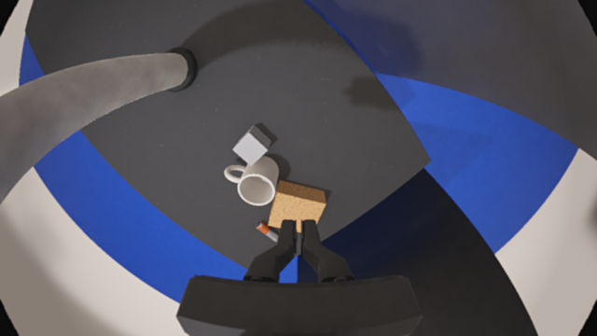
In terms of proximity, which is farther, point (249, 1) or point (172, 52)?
point (172, 52)

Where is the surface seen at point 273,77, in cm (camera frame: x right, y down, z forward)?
(-4.5, -16.2, 33.9)

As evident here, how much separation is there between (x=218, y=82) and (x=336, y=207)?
0.380 meters

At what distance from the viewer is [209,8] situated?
268mm

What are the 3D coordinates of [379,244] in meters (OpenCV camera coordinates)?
(0.267, 0.252, 0.603)

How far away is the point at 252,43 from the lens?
0.307 m

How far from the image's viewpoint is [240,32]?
0.970 ft

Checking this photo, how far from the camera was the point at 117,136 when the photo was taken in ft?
1.273

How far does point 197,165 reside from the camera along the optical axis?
0.427m

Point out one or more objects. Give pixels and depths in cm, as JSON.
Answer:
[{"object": "block", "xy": [252, 146], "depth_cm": 35.4}, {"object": "battery", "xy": [267, 231], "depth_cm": 49.4}, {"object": "box", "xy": [296, 203], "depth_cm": 41.3}, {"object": "mug", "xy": [254, 184], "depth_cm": 43.0}]

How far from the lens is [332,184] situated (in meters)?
0.446

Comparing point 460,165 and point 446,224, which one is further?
point 460,165

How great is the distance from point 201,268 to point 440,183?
293.0 centimetres

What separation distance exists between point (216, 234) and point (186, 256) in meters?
2.174

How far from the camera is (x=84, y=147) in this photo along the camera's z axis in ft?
4.582

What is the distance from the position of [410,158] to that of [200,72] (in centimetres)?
48.0

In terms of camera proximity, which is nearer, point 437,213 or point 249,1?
point 249,1

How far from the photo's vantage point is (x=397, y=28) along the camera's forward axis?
1.658 feet
